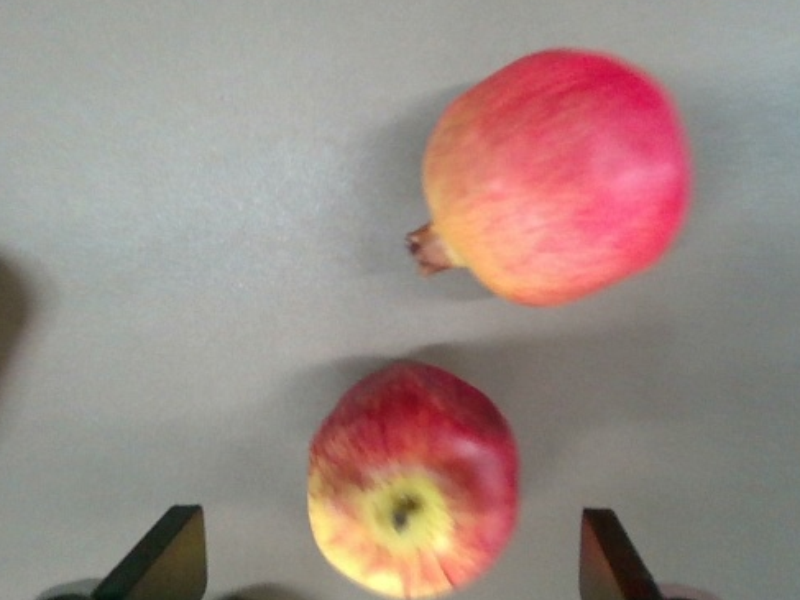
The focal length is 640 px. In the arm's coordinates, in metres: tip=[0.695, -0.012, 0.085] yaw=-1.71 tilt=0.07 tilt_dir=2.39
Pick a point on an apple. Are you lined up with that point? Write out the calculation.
Apple: pixel (413, 480)
Going straight down, the gripper lands at: (401, 498)
Error right in the image ≈ 0.003 m
Error up in the image ≈ 0.006 m
Image right, in the arm's axes = (cos(yaw), sin(yaw)) = (cos(-1.71), sin(-1.71)) = (-0.139, -0.990)
Image up, in the arm's axes = (-sin(yaw), cos(yaw)) = (0.990, -0.139)
Move = error right · image right + error up · image up = 0.003 · (-0.139, -0.990) + 0.006 · (0.990, -0.139) = (0.006, -0.004) m
Target = tip + move = (0.695, -0.012) + (0.006, -0.004) = (0.701, -0.016) m
Length of the move = √(0.006² + (-0.004)²) = 0.007 m
Lined up (within 0.02 m)? 0.007 < 0.02, so yes
